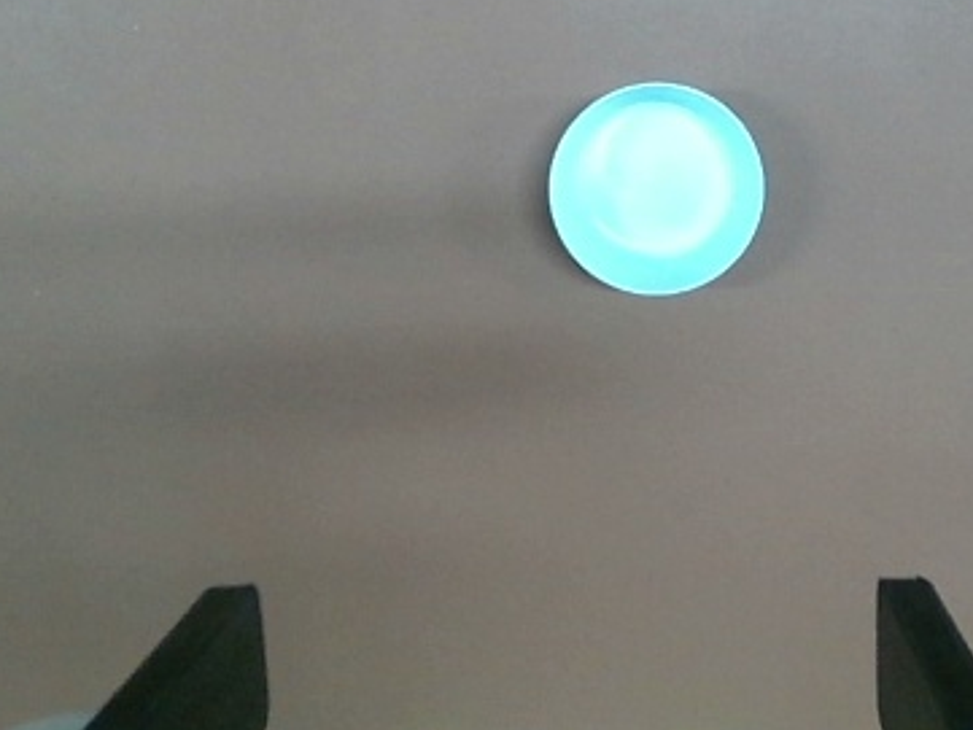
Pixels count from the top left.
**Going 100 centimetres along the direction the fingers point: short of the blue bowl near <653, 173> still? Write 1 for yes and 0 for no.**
0

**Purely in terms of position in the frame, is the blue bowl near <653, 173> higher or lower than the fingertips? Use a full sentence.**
In the frame, the blue bowl near <653, 173> appears higher than the fingertips.

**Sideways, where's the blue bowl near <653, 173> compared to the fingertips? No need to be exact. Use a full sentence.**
The left/right gap between the gripper fingers and the blue bowl near <653, 173> measures 2 centimetres right.

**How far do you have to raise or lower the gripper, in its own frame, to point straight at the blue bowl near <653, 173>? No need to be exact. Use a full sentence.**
In the eye-in-hand camera, the up/down gap between the gripper's aim and the blue bowl near <653, 173> is 4 centimetres up.

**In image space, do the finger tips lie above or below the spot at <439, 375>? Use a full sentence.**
The finger tips appear below the spot at <439, 375> in the picture.

